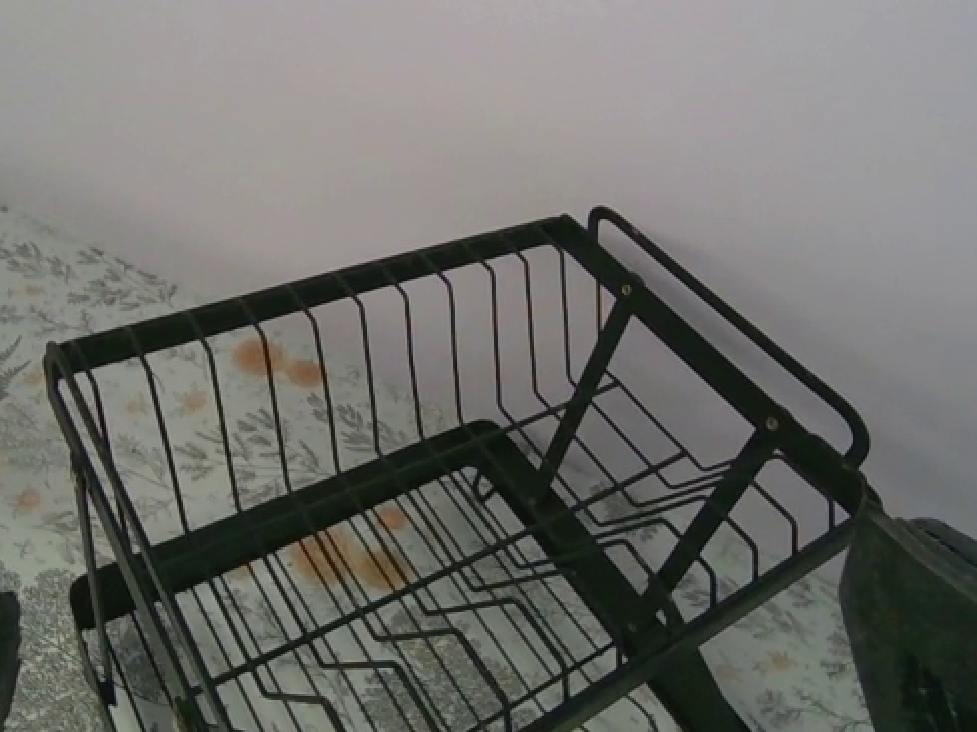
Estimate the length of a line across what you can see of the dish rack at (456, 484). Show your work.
Actual size: about 29.9 cm
Edges: (75, 485), (865, 485)
Size in the image = 865 - 75 = 790 px
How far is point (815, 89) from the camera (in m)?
0.429
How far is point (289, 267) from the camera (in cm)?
65.4
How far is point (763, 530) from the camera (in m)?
0.604
